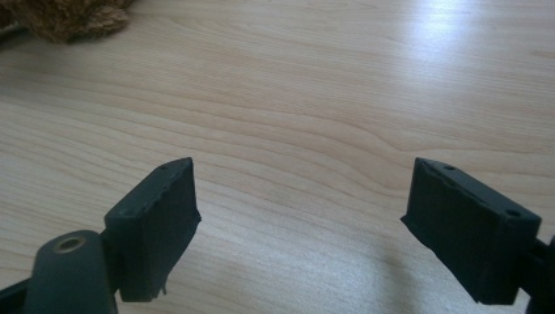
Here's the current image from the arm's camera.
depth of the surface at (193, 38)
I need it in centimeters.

24.4 cm

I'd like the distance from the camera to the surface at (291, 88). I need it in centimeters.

18.6 cm

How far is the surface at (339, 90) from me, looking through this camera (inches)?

7.1 in

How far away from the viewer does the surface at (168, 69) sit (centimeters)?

21.5 cm

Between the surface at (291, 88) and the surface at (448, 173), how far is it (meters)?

0.125 m

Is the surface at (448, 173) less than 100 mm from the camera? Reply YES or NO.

YES

